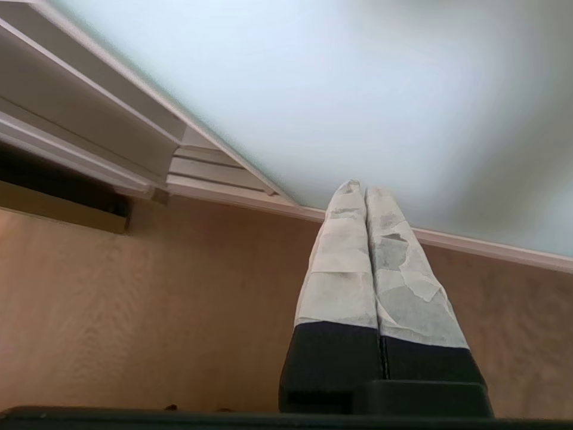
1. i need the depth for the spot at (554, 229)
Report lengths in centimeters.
49.9 cm.
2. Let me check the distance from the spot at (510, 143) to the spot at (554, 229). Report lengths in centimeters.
25.5 cm.
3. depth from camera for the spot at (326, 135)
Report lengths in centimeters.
42.5 cm.
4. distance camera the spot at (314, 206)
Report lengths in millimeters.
764 mm.
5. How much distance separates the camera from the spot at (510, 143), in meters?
0.331 m.
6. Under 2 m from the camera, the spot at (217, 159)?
Yes.
